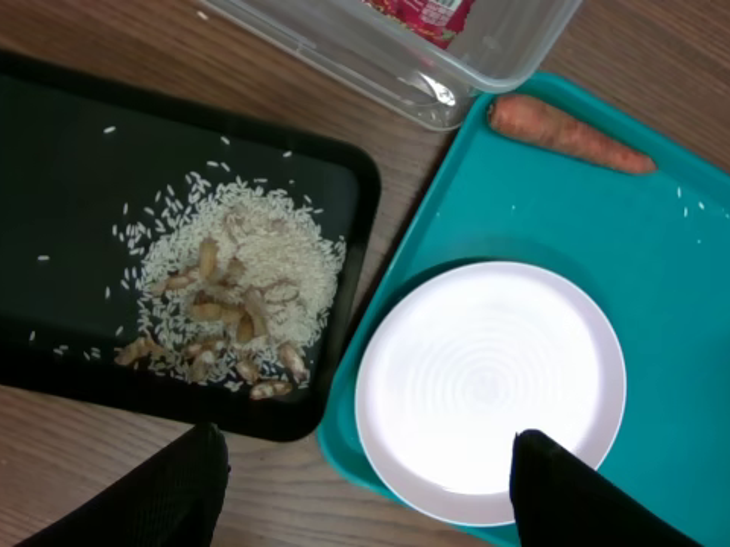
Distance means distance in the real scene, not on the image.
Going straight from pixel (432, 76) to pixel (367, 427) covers 234 mm.
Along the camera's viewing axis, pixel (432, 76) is 313 mm out.
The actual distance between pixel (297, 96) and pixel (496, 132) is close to 133 mm.
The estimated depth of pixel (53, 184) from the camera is 312 mm.
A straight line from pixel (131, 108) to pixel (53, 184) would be 69 mm long.
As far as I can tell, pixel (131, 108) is 308 mm from the camera.
